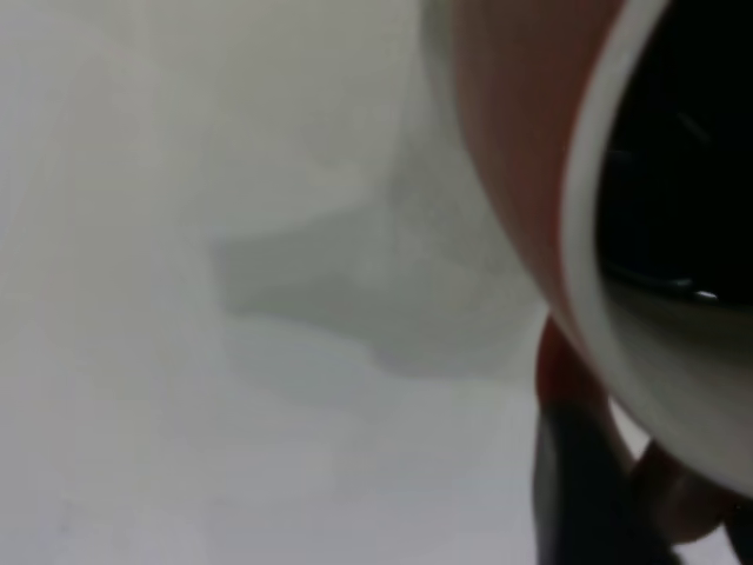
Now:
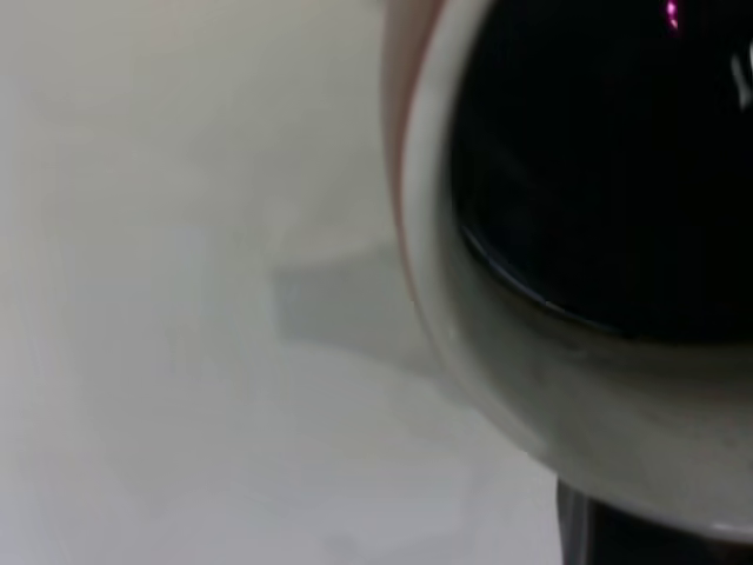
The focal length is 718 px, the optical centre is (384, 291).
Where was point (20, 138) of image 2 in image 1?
out of view
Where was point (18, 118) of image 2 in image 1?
out of view
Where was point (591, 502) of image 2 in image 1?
on the gripper
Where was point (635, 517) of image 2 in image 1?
on the gripper
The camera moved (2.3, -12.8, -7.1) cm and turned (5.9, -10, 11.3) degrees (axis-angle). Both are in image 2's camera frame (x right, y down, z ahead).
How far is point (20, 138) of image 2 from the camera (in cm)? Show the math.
Match in image 1: out of view, so can't triangulate
Depth ~ 18.0 cm
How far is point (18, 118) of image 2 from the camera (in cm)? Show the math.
Match in image 1: out of view, so can't triangulate
Depth ~ 17.8 cm
